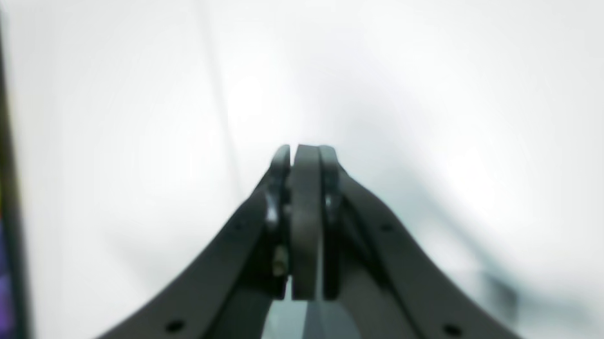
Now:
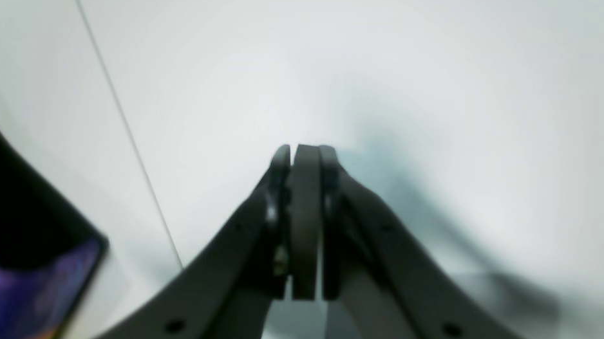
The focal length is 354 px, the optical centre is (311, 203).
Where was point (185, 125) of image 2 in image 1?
[285, 139]
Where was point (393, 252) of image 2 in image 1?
on the gripper
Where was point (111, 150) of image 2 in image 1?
[191, 149]
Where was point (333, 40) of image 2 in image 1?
[486, 76]
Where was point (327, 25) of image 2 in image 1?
[481, 56]
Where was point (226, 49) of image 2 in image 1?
[351, 60]
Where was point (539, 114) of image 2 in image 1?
out of view
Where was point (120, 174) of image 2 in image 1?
[197, 179]
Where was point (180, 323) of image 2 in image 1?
on the gripper
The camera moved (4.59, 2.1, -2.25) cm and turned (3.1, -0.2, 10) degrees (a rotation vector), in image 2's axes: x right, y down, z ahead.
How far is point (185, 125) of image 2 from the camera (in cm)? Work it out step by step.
Match in image 1: (285, 139)
Lens distortion: small
Without the rotation = (285, 139) rotated by (-3.1, 0.2, -10) degrees = (277, 164)
Disparity in x = 277 - 185 = 92 px
Pixels from centre = 277 - 311 = -34 px
Depth = (focal length * move right - pixels from centre * move ahead) / disparity = (354 * 4.59 - (-34) * (-2.25)) / 92 = (1624.86 - 76.5) / 92 = 1548.36 / 92 = 16.8 cm
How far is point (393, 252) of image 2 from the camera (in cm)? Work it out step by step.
Match in image 1: it moves with the camera, so can't triangulate
Depth by eye: about 7.6 cm
